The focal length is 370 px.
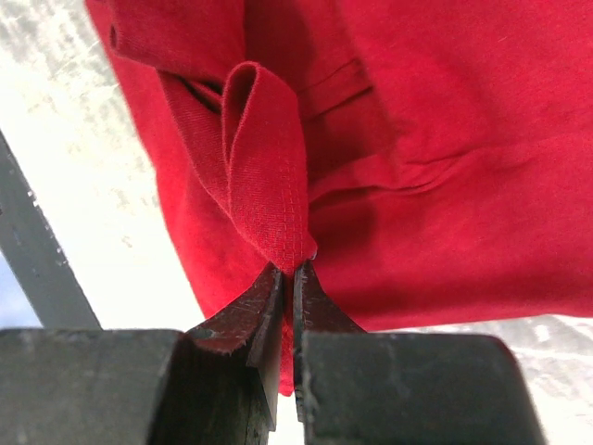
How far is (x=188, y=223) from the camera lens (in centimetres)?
20.7

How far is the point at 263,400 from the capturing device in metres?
0.073

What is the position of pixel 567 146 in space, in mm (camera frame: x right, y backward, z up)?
(102, -139, 29)

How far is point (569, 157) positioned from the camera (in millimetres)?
140

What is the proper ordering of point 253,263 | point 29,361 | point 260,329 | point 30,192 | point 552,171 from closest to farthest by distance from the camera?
1. point 29,361
2. point 260,329
3. point 552,171
4. point 253,263
5. point 30,192

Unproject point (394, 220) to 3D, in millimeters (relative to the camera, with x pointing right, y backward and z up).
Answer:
(44, -180, 0)

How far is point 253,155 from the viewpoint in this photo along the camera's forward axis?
122mm

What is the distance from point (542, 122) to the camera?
0.465 ft

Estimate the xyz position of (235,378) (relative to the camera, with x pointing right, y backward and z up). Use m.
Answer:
(-0.009, -0.049, -0.021)

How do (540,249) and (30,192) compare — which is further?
(30,192)

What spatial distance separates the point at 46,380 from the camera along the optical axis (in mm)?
31

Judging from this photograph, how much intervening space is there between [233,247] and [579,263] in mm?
162

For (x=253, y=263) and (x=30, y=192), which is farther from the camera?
(x=30, y=192)

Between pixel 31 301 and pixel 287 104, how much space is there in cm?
47.1

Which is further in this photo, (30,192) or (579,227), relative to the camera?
(30,192)

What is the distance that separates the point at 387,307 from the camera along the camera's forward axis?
0.640 feet

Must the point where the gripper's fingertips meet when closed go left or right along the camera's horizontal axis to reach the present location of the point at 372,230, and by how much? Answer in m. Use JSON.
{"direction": "right", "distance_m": 0.040}

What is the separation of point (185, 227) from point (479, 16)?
0.174 meters

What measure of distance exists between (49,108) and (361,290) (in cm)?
30.4

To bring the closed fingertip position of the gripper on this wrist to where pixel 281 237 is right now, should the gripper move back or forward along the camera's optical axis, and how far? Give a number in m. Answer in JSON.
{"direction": "back", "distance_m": 0.023}

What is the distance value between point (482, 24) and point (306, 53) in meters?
0.077

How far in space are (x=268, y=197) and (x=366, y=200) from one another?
0.239 ft

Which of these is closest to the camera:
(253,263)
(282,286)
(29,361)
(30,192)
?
(29,361)

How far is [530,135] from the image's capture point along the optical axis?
5.69 inches

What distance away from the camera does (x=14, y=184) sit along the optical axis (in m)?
0.375

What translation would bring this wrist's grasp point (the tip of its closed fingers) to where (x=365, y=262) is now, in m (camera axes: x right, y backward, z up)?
(0.038, -0.042, -0.004)

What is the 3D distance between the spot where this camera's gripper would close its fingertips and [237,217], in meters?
0.036
